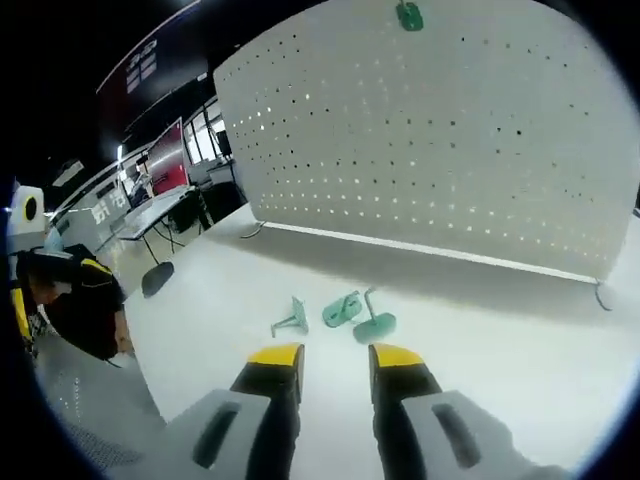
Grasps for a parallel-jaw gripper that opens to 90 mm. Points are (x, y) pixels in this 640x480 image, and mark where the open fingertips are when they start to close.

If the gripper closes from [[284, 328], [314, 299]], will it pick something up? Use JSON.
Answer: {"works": false, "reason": "slips"}

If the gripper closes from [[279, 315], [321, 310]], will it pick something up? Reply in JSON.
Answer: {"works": true}

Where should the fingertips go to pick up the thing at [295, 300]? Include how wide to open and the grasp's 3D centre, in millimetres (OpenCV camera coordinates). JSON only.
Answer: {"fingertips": [[287, 320], [316, 310]], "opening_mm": 35, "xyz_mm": [-35, 79, 228]}

